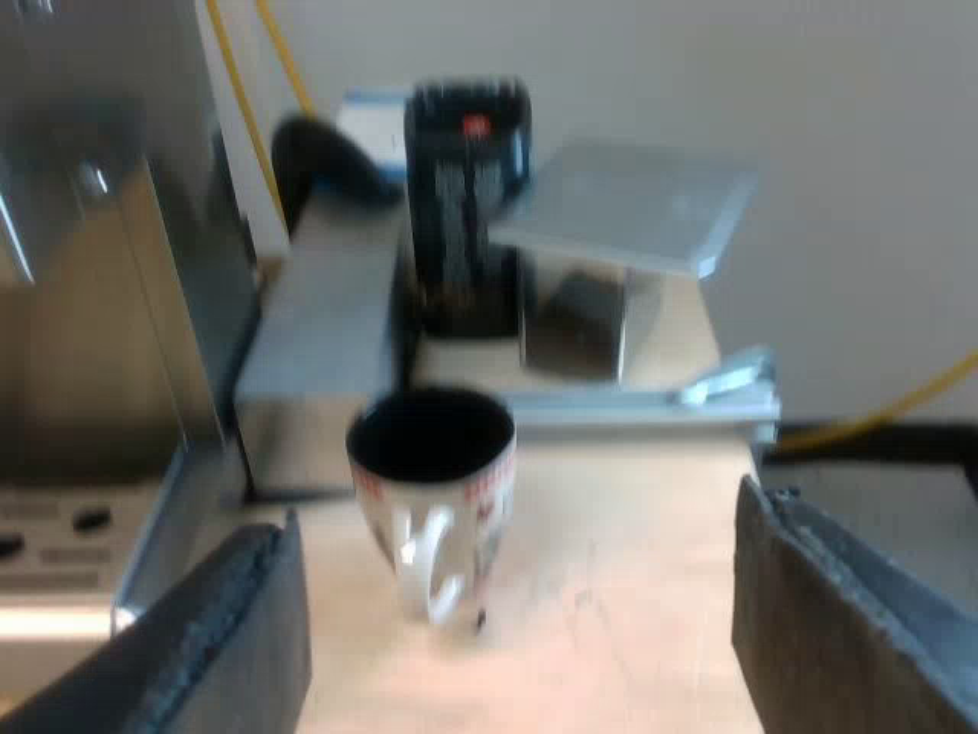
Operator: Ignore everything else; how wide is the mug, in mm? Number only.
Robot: 72
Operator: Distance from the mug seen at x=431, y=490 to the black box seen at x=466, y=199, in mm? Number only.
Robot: 251
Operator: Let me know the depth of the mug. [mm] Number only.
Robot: 416
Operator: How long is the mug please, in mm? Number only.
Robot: 117
